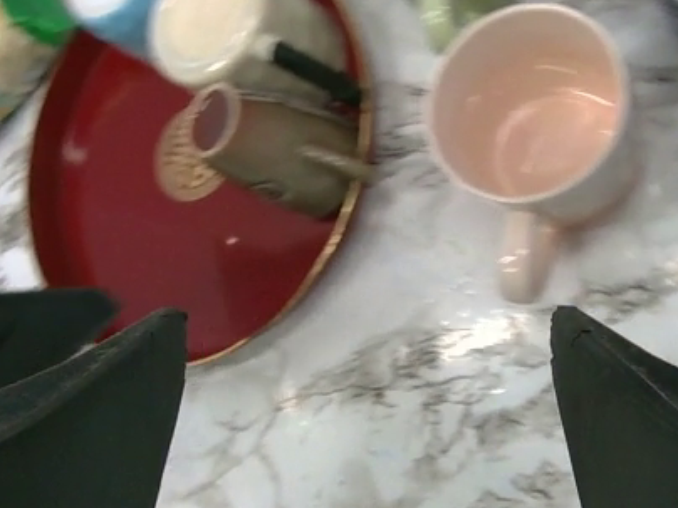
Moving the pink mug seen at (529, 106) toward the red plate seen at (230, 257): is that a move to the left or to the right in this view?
Left
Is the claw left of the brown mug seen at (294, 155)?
No
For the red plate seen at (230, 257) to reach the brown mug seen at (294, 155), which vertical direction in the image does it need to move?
Up
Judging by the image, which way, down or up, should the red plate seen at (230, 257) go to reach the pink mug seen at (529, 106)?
Up
